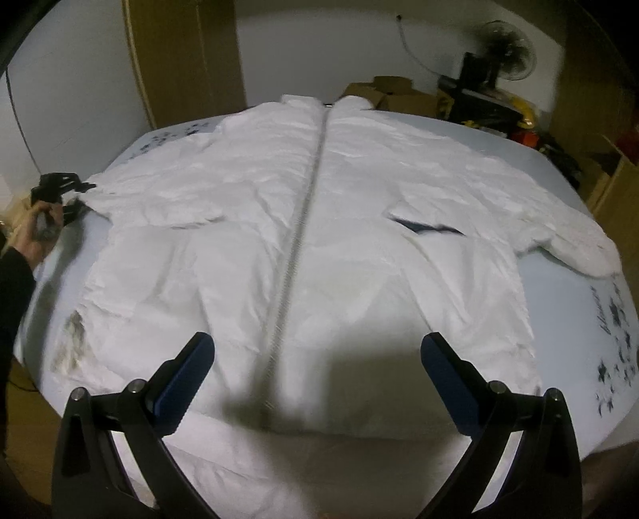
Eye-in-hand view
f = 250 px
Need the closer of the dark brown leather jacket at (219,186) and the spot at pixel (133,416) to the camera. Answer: No dark brown leather jacket in view, so I can't say.
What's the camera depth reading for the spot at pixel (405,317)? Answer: Close to 7 inches.
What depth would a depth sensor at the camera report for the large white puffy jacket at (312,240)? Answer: The large white puffy jacket at (312,240) sits about 9 inches away.
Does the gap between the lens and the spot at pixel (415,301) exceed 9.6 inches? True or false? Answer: false
